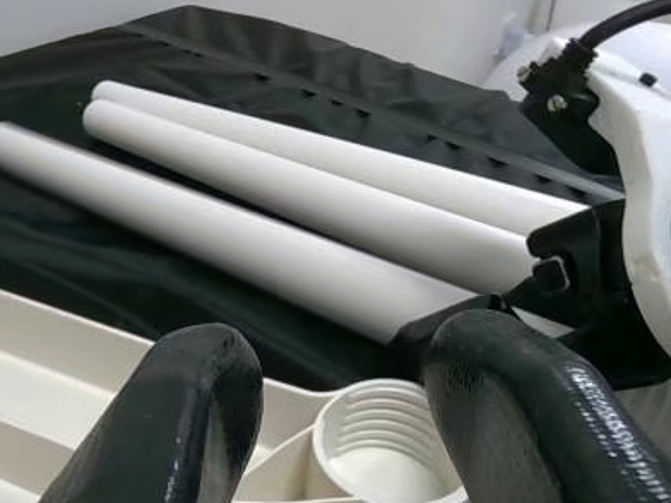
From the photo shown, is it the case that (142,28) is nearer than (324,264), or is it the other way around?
(324,264)

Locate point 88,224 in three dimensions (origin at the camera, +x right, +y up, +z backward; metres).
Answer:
(-0.123, 0.013, -0.337)

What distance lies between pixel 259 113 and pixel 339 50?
0.524 feet

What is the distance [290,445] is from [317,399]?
0.019 meters

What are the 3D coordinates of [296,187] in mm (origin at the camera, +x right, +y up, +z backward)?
(-20, 32, -355)

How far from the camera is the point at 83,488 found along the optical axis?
6.1 centimetres

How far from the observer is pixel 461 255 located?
1.006 ft

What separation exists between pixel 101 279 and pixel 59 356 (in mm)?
62

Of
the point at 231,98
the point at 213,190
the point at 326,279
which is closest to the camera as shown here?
the point at 326,279

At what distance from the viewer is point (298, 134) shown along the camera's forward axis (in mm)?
395

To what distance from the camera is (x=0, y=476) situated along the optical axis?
0.206 m

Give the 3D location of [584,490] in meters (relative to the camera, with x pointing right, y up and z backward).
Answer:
(0.022, -0.021, -0.062)

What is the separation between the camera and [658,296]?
0.198 metres

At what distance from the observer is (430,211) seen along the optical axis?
1.082 ft

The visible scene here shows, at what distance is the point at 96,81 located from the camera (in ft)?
1.607

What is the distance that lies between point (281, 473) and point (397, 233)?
0.144 m

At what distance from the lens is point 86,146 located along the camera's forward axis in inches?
15.95

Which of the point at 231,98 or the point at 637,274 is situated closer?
the point at 637,274

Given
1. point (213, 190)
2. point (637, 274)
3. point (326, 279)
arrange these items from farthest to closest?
point (213, 190), point (326, 279), point (637, 274)

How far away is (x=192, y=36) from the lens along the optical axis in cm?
59.5

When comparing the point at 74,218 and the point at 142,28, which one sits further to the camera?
the point at 142,28

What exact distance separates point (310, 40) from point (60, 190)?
33.6 centimetres
